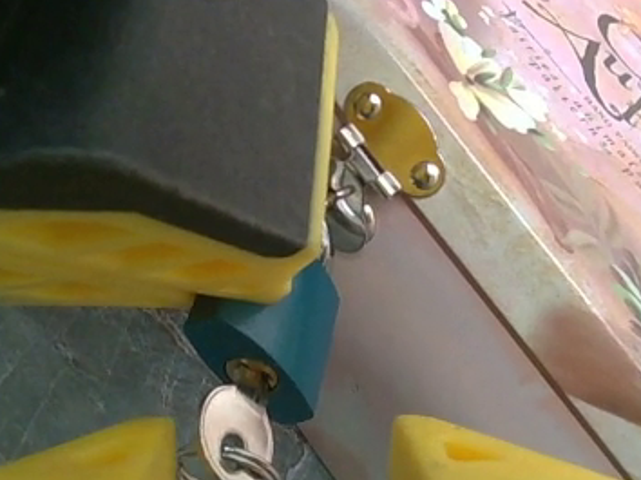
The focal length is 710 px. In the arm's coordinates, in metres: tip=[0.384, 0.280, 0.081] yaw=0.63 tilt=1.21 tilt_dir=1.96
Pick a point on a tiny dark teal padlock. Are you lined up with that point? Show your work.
Tiny dark teal padlock: at (268, 336)
Spot straight below the gripper: (242, 474)
Gap right in the picture ≈ -0.011 m (as if seen from straight overhead; perspective puts the point's pixel right of the landing spot)
Gap up in the picture ≈ 0.008 m
Picture right, in the arm's axes = (cos(yaw), sin(yaw)) = (cos(0.63), sin(0.63)) = (0.808, 0.589)
Picture up, in the arm's axes = (-sin(yaw), cos(yaw)) = (-0.589, 0.808)
Move = gap right · picture right + gap up · picture up = -0.011 · (0.808, 0.589) + 0.008 · (-0.589, 0.808) = (-0.014, 0.000) m
Goal = tip + move = (0.384, 0.280) + (-0.014, 0.000) = (0.370, 0.280) m
Length of the move = √((-0.014)² + 0.000²) = 0.014 m
Lined up (within 0.02 m)? 0.014 < 0.02, so yes
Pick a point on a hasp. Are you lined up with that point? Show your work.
Hasp: at (392, 140)
Spot straight below the gripper: (242, 474)
Gap right in the picture ≈ 0.014 m
Gap up in the picture ≈ 0.051 m
Picture right, in the arm's axes = (cos(yaw), sin(yaw)) = (cos(0.63), sin(0.63)) = (0.808, 0.589)
Picture up, in the arm's axes = (-sin(yaw), cos(yaw)) = (-0.589, 0.808)
Move = gap right · picture right + gap up · picture up = 0.014 · (0.808, 0.589) + 0.051 · (-0.589, 0.808) = (-0.019, 0.049) m
Goal = tip + move = (0.384, 0.280) + (-0.019, 0.049) = (0.365, 0.329) m
Length of the move = √((-0.019)² + 0.049²) = 0.053 m
Lined up (within 0.02 m)? 0.053 ≥ 0.02, so no
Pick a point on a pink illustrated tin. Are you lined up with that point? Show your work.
Pink illustrated tin: at (567, 116)
Spot straight below the gripper: (242, 474)
Gap right in the picture ≈ 0.056 m
Gap up in the picture ≈ 0.072 m
Picture right, in the arm's axes = (cos(yaw), sin(yaw)) = (cos(0.63), sin(0.63)) = (0.808, 0.589)
Picture up, in the arm's axes = (-sin(yaw), cos(yaw)) = (-0.589, 0.808)
Move = gap right · picture right + gap up · picture up = 0.056 · (0.808, 0.589) + 0.072 · (-0.589, 0.808) = (0.003, 0.091) m
Goal = tip + move = (0.384, 0.280) + (0.003, 0.091) = (0.387, 0.371) m
Length of the move = √(0.003² + 0.091²) = 0.091 m
Lined up (within 0.02 m)? 0.091 ≥ 0.02, so no
